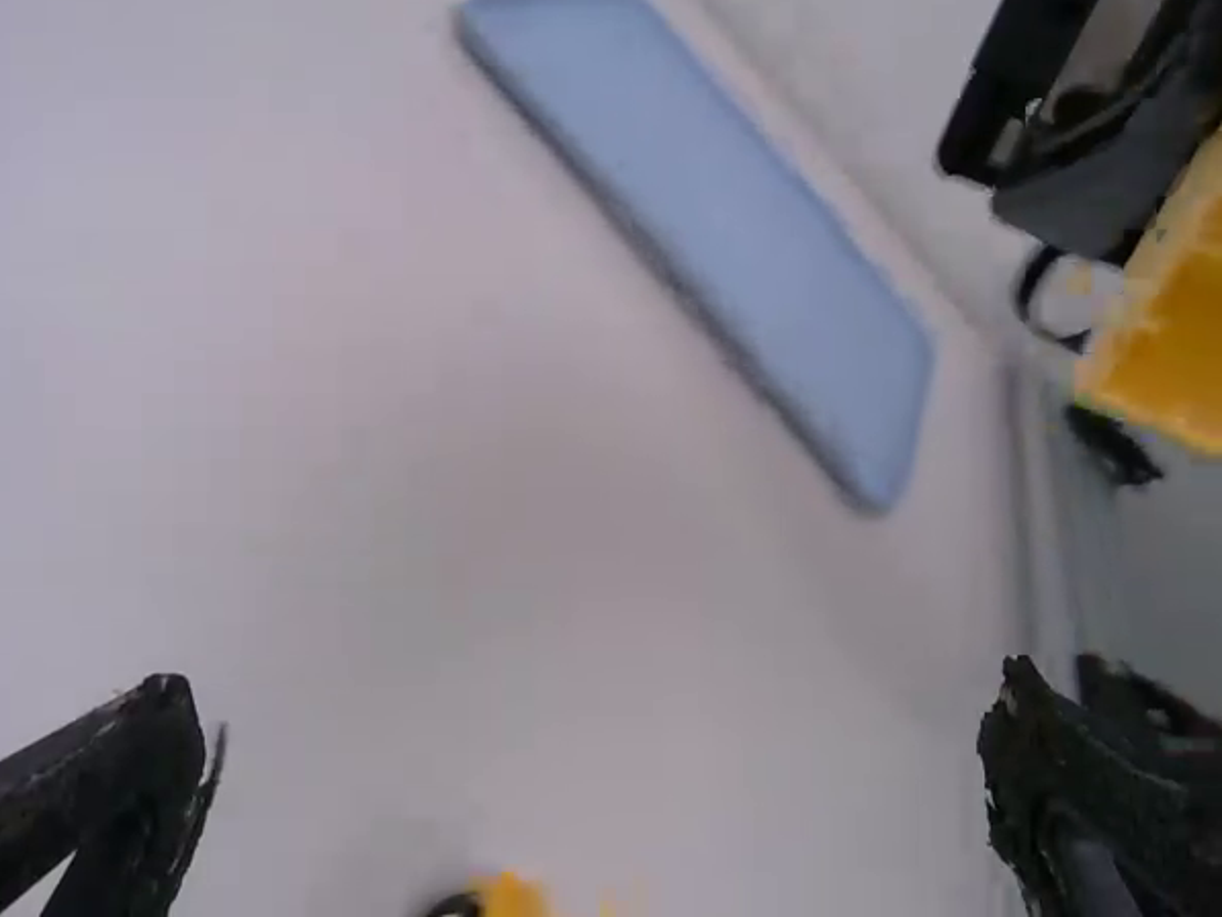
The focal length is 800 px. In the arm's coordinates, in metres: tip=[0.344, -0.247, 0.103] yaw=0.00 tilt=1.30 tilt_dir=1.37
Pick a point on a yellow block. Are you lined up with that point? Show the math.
Yellow block: at (1165, 334)
Going straight down, the gripper lands: below the picture
Error right in the picture: about 0.070 m
Error up in the picture: about 0.061 m
Picture right, in the arm's axes = (cos(yaw), sin(yaw)) = (cos(0.00), sin(0.00)) = (1.000, 0.000)
Picture up, in the arm's axes = (-sin(yaw), cos(yaw)) = (0.000, 1.000)
Move = error right * picture right + error up * picture up = 0.070 * (1.000, 0.000) + 0.061 * (0.000, 1.000) = (0.070, 0.061) m
New position = tip + move = (0.344, -0.247) + (0.070, 0.061) = (0.414, -0.186) m
Length of the move = sqrt(0.070^2 + 0.061^2) = 0.093 m
Lined up (within 0.02 m)? 0.093 >= 0.02, so no
